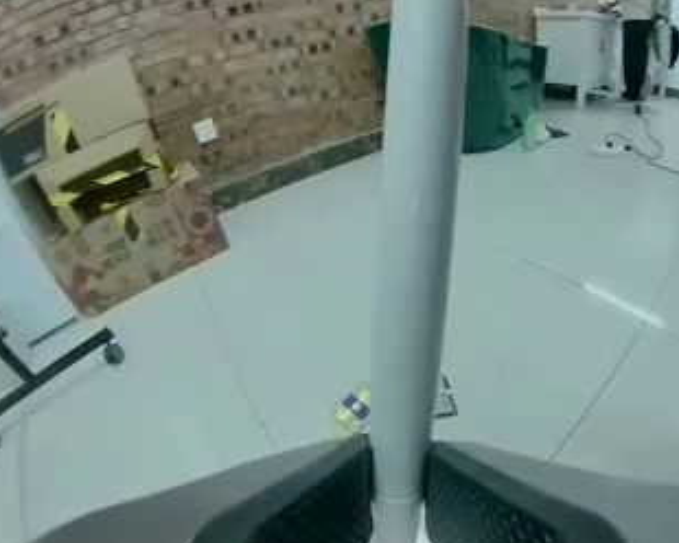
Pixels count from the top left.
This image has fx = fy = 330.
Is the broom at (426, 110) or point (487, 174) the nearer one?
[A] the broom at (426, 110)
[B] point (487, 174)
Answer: [A] the broom at (426, 110)
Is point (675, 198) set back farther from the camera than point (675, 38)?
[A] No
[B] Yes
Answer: [A] No
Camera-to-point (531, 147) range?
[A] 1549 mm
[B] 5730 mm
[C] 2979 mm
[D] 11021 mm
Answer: [A] 1549 mm
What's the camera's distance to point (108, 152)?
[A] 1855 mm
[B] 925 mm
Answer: [B] 925 mm
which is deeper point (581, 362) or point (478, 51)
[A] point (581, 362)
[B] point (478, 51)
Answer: [B] point (478, 51)
